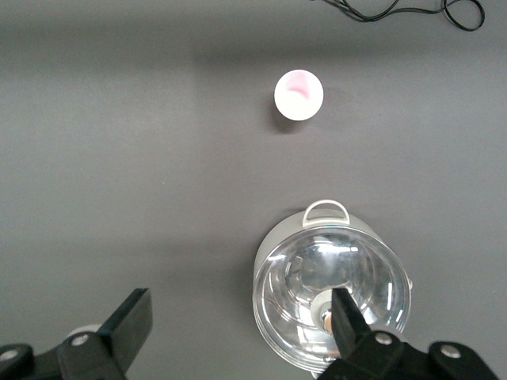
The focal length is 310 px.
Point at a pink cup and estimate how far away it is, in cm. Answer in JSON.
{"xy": [299, 95], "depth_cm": 55.4}
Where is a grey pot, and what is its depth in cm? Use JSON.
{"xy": [306, 273], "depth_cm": 58.0}
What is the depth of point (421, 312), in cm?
60.2
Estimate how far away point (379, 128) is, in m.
0.560
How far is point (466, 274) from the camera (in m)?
0.587
